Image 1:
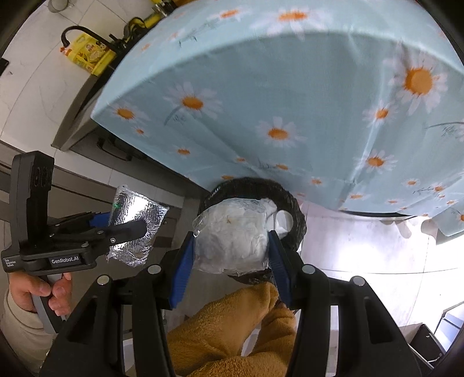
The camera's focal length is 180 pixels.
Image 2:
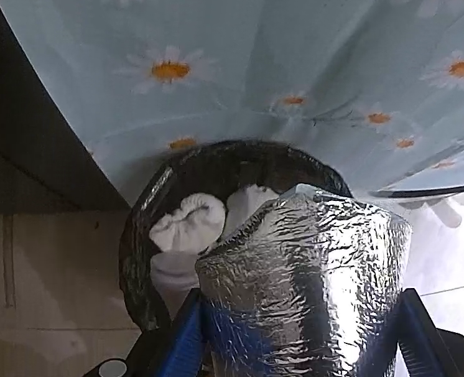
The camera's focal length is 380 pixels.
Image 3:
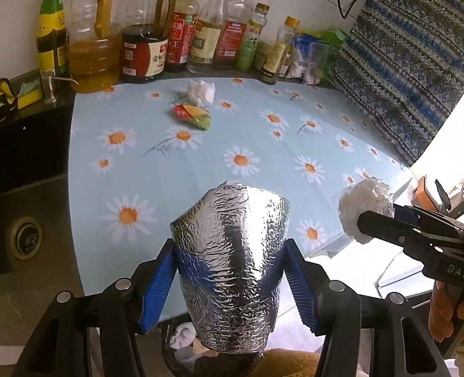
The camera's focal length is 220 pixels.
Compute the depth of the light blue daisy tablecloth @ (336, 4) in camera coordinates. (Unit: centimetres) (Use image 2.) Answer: 15.7
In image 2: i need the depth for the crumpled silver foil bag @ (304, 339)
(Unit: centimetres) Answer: 8.4
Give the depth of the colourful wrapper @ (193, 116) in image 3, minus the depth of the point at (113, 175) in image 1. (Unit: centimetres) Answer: -36.6
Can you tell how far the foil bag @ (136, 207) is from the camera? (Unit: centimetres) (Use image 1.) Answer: 16.5
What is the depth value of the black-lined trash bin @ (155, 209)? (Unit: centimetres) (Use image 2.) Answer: 37.8
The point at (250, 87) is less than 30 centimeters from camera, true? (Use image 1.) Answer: Yes.
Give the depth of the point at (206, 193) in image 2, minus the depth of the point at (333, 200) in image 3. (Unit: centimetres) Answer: 10.5
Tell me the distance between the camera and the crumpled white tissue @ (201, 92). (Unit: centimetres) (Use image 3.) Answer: 35.6
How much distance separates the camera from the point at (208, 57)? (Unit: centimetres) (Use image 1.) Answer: 10.0
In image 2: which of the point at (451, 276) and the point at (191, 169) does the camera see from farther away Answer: point at (451, 276)
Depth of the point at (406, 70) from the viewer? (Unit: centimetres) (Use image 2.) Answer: 21.5
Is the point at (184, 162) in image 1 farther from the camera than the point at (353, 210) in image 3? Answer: Yes.
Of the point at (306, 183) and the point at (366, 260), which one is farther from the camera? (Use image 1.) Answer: point at (366, 260)
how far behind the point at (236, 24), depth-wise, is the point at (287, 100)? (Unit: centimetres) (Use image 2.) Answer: 10.2
